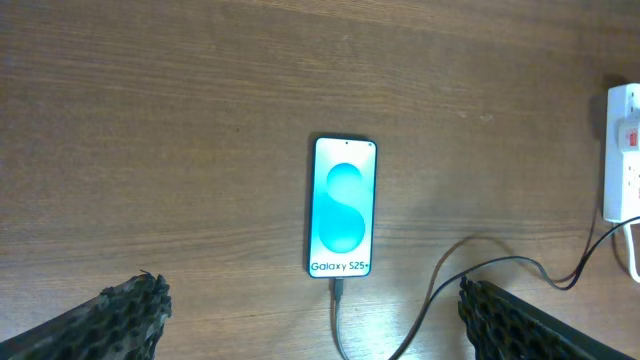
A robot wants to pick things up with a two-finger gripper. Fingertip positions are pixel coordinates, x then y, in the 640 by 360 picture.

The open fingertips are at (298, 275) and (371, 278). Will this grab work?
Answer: No

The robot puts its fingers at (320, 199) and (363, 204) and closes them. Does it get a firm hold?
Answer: No

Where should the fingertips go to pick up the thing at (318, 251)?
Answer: [[303, 208], [377, 210]]

